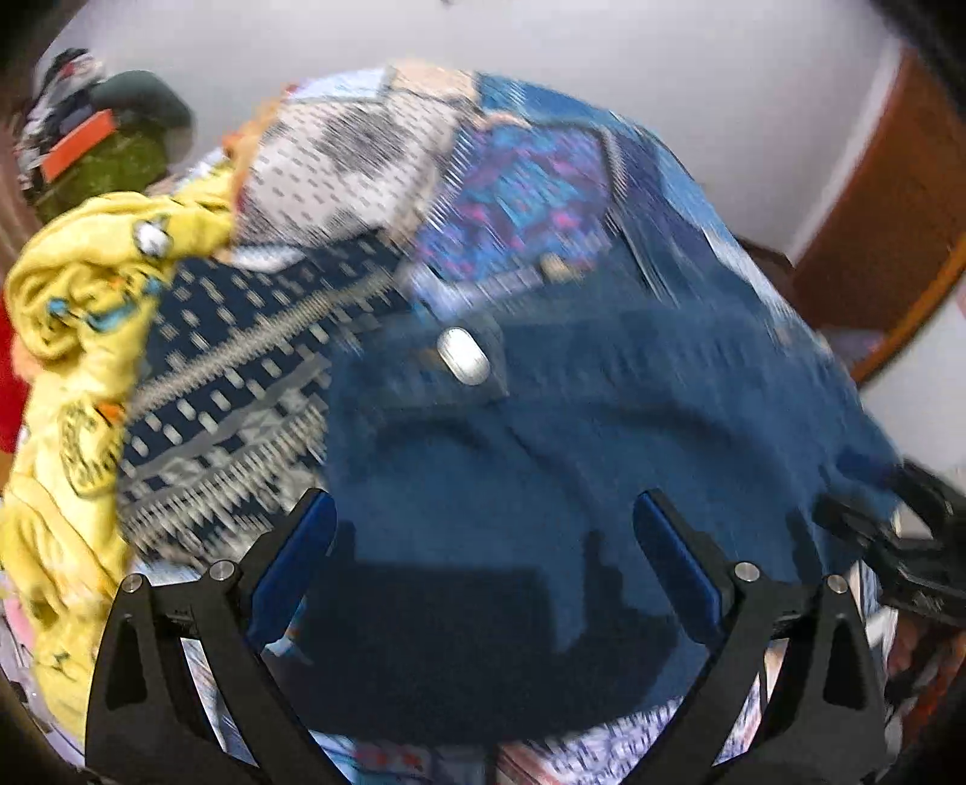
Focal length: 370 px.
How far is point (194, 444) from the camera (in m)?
0.179
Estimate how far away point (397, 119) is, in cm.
35.0
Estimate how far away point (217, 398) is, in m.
0.199
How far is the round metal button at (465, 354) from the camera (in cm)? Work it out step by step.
Physical size ≈ 1.9 cm
Opposite edges: (447, 368), (479, 345)
Apparent size = sqrt((479 - 447)^2 + (368 - 345)^2) = 39 px
Depth = focal length * physical size / apparent size = 370 * 1.9 / 39 = 18.0 cm
